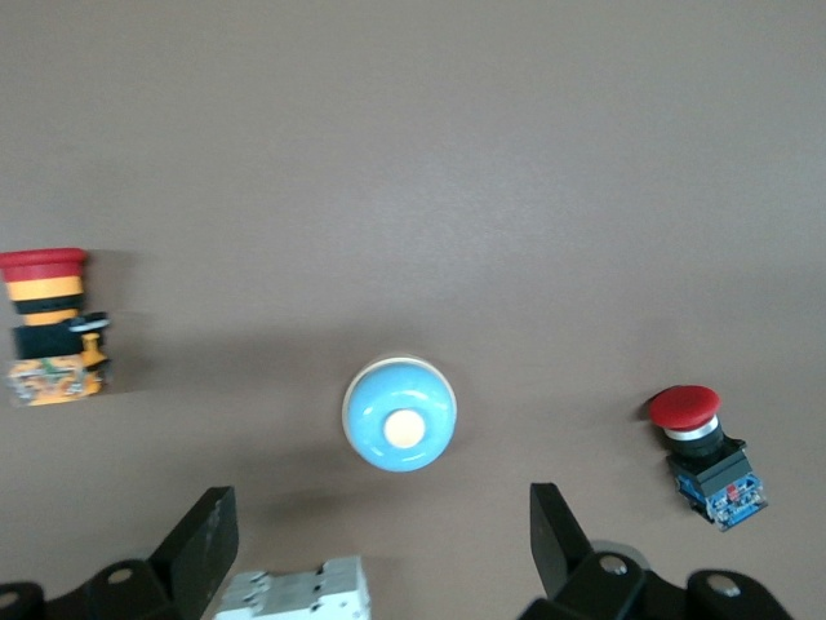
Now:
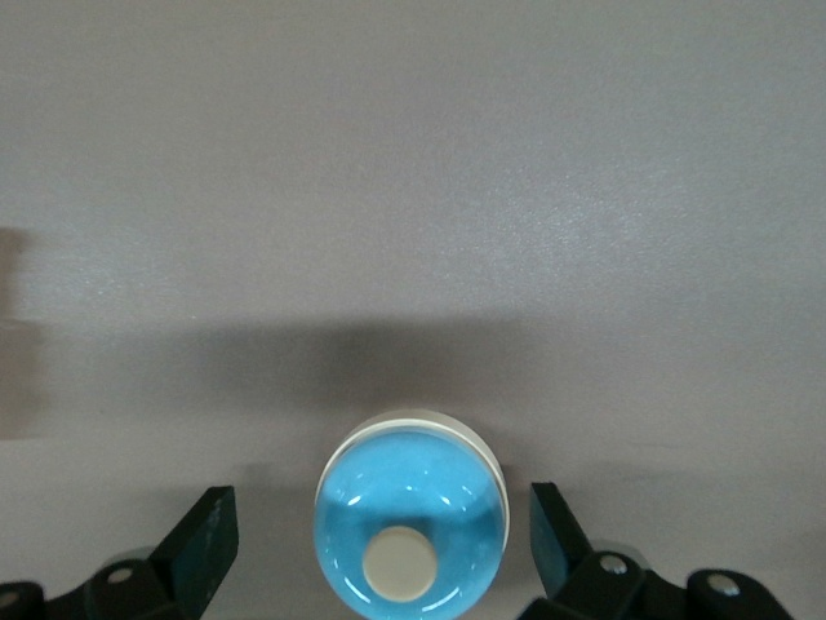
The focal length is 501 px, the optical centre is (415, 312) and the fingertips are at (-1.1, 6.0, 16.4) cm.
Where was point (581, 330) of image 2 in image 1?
[491, 303]
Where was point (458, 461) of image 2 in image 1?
[428, 377]
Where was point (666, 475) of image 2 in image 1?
[539, 382]
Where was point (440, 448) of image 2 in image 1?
[418, 371]
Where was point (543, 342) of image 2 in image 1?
[471, 311]
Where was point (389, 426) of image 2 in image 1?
[385, 364]
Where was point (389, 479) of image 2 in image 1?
[391, 391]
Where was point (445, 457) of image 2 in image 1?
[421, 376]
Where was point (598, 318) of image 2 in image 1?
[499, 296]
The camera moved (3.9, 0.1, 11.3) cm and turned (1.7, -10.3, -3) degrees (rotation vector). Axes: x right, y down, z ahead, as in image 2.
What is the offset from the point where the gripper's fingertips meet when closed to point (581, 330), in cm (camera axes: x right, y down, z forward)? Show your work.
In image 1: (491, 303)
Lens distortion: small
Without the rotation = (491, 303) rotated by (-1.7, 10.3, 3) degrees = (587, 324)
Disparity in x = 587 - 581 = 6 px, too small to triangulate
Estimated depth ≈ 16.5 cm
Right of the camera = (x - centre x) * depth / focal length = (581 - 415) * 16.5 / 501 = 5.5 cm
Down from the camera = (y - centre y) * depth / focal length = (330 - 312) * 16.5 / 501 = 0.6 cm
From the fingertips = (right, down, depth) - fingertips = (5.5, 0.6, 16.5) - (-1.1, 6.0, 16.4) = (6.6, -5.4, 0.1) cm
If I closed now, would that point be between the fingertips? no
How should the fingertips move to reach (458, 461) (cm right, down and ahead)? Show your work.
In image 1: (428, 377)
Lens distortion: small
Without the rotation = (428, 377) rotated by (-1.7, 10.3, 3) degrees = (516, 397)
Disparity in y = 397 - 461 = -64 px
Pixels from centre = 397 - 312 = 85 px
Depth = (focal length * move down - pixels from centre * move ahead) / disparity = (501 * 0.1 - 85 * 11.3) / (-64) = (50.1 - 960.5) / (-64) = -910.4 / (-64) = 14.2 cm
Right of the camera = (x - centre x) * depth / focal length = (458 - 415) * 14.2 / 501 = 1.2 cm
Down from the camera = (y - centre y) * depth / focal length = (461 - 312) * 14.2 / 501 = 4.2 cm
From the fingertips = (right, down, depth) - fingertips = (1.2, 4.2, 14.2) - (-1.1, 6.0, 16.4) = (2.3, -1.8, -2.2) cm
If I closed now, would that point be between the fingertips? no
